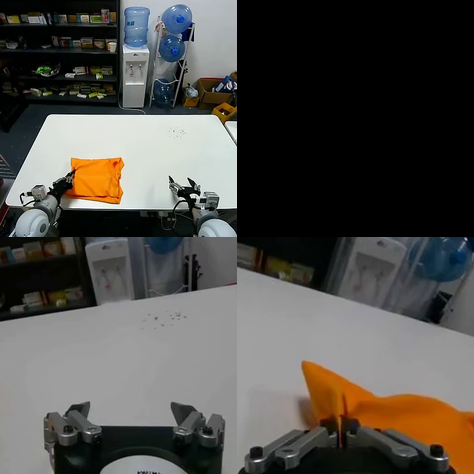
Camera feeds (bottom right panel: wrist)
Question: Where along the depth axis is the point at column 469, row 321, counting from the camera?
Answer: 2.279 m

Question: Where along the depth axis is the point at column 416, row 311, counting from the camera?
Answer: 2.175 m

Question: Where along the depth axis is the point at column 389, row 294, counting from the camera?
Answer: 2.078 m

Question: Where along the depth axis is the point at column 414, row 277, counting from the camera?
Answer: 2.041 m

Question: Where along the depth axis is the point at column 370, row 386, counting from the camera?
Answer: 0.362 m

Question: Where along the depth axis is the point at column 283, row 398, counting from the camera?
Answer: 0.280 m

